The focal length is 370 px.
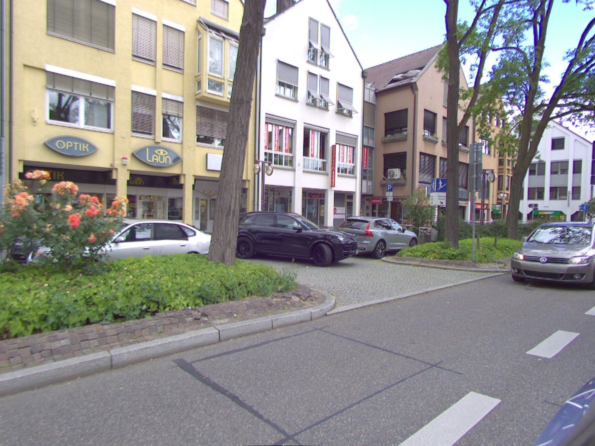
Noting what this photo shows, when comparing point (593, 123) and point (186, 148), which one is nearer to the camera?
point (186, 148)

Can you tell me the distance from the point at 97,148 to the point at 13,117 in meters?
3.00

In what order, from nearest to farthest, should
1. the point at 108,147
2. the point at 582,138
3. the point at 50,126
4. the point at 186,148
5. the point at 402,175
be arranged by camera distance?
1. the point at 50,126
2. the point at 108,147
3. the point at 186,148
4. the point at 402,175
5. the point at 582,138

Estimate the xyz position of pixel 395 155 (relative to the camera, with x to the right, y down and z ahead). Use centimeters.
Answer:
(858, -570, 3287)

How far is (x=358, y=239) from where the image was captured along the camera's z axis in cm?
1503

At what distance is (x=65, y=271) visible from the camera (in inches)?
194

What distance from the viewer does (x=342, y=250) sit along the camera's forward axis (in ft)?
40.0

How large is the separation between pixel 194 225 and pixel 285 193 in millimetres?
14612

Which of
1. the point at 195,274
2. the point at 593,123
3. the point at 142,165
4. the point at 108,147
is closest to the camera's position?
the point at 195,274

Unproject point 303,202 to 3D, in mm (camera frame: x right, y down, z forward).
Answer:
(460, -1511, 28187)

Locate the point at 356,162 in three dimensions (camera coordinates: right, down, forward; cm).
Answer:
(435, -429, 2761)

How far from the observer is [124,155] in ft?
52.8

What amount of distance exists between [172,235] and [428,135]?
972 inches

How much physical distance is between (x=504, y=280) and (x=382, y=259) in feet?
15.9

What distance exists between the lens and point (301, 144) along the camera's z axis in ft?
77.0

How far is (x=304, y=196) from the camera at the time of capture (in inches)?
1082

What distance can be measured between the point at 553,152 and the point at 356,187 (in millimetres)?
39717

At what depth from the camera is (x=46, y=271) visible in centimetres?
502

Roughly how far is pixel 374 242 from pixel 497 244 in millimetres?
4973

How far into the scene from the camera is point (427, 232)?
835 inches

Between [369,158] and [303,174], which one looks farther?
[369,158]

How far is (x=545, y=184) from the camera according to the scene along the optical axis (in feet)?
173

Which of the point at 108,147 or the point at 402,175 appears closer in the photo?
the point at 108,147
